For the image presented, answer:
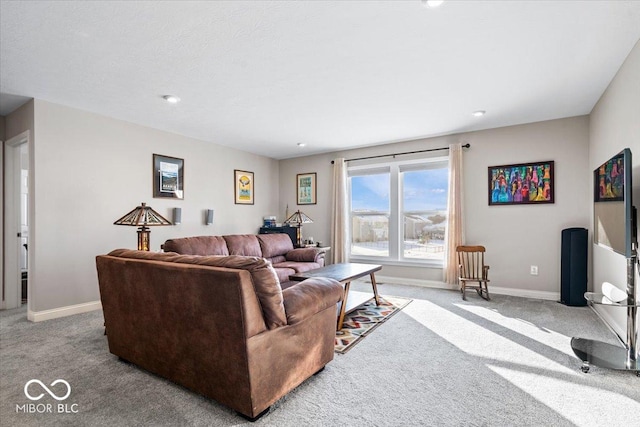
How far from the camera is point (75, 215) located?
12.6 ft

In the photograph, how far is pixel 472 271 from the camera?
15.8 feet

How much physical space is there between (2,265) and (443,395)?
207 inches

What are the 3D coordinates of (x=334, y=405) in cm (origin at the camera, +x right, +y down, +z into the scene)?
(9, 113, 191)

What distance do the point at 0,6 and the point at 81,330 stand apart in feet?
9.15

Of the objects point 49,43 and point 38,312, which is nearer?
point 49,43

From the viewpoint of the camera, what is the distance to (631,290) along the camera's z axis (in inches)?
92.5

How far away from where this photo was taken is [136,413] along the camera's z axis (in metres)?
1.83

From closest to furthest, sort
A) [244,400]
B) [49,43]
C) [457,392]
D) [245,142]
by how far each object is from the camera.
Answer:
[244,400] < [457,392] < [49,43] < [245,142]

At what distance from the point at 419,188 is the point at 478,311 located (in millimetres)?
2358

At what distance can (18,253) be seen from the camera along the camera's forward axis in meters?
4.25

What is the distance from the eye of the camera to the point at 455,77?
3088 mm

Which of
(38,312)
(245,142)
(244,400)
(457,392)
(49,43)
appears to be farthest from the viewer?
(245,142)

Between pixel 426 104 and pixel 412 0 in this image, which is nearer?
pixel 412 0

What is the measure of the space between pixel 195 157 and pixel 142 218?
2.02 metres

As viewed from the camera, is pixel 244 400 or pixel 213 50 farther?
pixel 213 50

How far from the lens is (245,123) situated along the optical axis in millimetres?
4480

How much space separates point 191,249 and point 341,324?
206 cm

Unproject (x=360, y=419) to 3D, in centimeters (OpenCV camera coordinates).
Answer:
(22, 113, 178)

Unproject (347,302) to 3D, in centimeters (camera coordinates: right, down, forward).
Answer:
(32, 103, 375)

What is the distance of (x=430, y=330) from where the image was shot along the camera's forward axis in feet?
10.4

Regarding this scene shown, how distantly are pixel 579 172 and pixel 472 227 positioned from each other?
1484 mm

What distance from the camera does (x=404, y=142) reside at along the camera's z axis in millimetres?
5566
